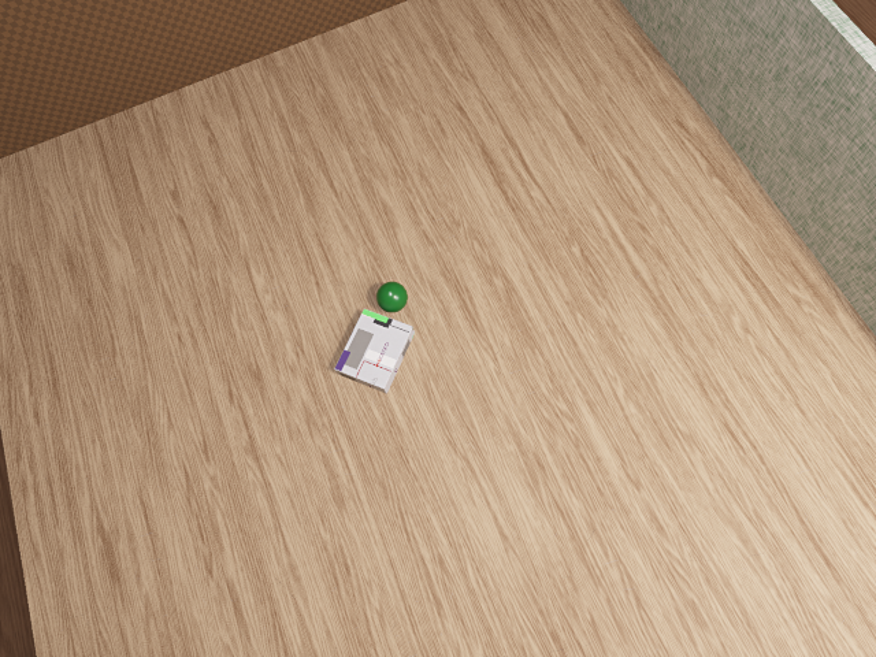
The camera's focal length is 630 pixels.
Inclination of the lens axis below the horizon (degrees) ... 68°
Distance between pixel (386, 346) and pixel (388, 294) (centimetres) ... 7 centimetres
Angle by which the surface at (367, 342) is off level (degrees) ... 0°
